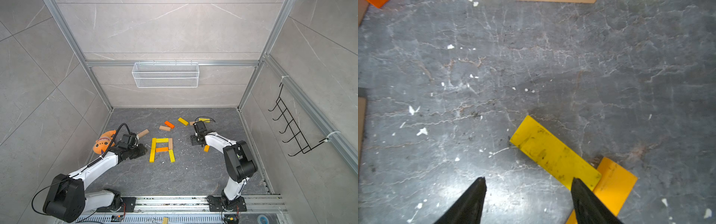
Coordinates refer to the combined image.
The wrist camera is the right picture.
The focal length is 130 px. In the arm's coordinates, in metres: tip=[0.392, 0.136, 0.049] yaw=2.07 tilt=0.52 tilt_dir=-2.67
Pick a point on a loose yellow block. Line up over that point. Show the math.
Loose yellow block: at (553, 155)
Spot straight below the gripper: (530, 164)
Error right in the picture ≈ 0.022 m
Error up in the picture ≈ 0.014 m
Picture right, in the arm's axes = (cos(yaw), sin(yaw)) = (cos(2.07), sin(2.07)) = (-0.479, 0.878)
Picture up, in the arm's axes = (-sin(yaw), cos(yaw)) = (-0.878, -0.479)
Move = error right × picture right + error up × picture up = 0.022 × (-0.479, 0.878) + 0.014 × (-0.878, -0.479) = (-0.023, 0.013) m
New position = tip + move = (0.392, 0.136) + (-0.023, 0.013) = (0.369, 0.149) m
Distance to move = √((-0.023)² + 0.013²) = 0.026 m
Lined up to begin with (within 0.02 m)? 0.026 ≥ 0.02, so no
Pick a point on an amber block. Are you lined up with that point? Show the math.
Amber block: at (613, 184)
Spot straight below the gripper: (530, 164)
Error right in the picture ≈ 0.079 m
Error up in the picture ≈ -0.012 m
Picture right, in the arm's axes = (cos(yaw), sin(yaw)) = (cos(2.07), sin(2.07)) = (-0.479, 0.878)
Picture up, in the arm's axes = (-sin(yaw), cos(yaw)) = (-0.878, -0.479)
Move = error right × picture right + error up × picture up = 0.079 × (-0.479, 0.878) + (-0.012) × (-0.878, -0.479) = (-0.027, 0.075) m
New position = tip + move = (0.392, 0.136) + (-0.027, 0.075) = (0.365, 0.211) m
Distance to move = √((-0.027)² + 0.075²) = 0.080 m
Lined up (within 0.02 m)? 0.080 ≥ 0.02, so no
